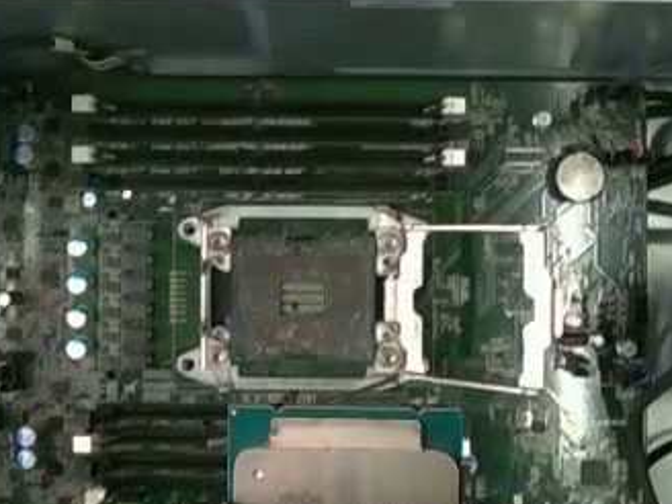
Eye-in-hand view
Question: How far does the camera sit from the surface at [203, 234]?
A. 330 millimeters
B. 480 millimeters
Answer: A

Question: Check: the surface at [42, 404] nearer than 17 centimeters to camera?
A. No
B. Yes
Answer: A

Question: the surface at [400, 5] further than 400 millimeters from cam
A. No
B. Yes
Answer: A

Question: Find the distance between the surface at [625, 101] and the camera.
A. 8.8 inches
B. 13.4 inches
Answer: B

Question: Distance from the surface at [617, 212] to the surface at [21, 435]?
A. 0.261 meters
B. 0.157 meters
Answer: A

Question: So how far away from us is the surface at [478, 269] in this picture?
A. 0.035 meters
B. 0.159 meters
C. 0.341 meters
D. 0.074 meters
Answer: C

